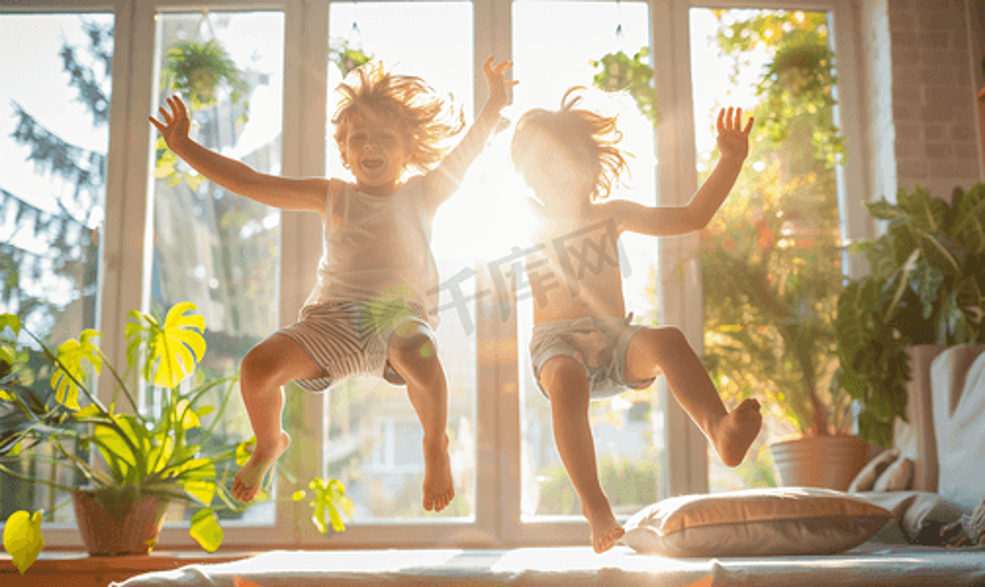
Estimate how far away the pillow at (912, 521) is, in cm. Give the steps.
Edges: (853, 494), (971, 511)
True size ≈ 28.6 cm
Size in the image = sqrt((971 - 853)^2 + (511 - 494)^2) = 119 px
Focal length ≈ 810 px
Depth = focal length * true size / size in the image = 810 * 28.6 / 119 = 194.7 cm
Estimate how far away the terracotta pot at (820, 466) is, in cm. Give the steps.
Edges: (770, 452), (870, 458)
True size ≈ 32.7 cm
Size in the image = sqrt((870 - 770)^2 + (458 - 452)^2) = 100 px
Depth = focal length * true size / size in the image = 810 * 32.7 / 100 = 264.9 cm
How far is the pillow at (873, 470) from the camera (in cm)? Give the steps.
Edges: (892, 448), (855, 493)
True size ≈ 17.4 cm
Size in the image = sqrt((892 - 855)^2 + (493 - 448)^2) = 58 px
Depth = focal length * true size / size in the image = 810 * 17.4 / 58 = 243.0 cm
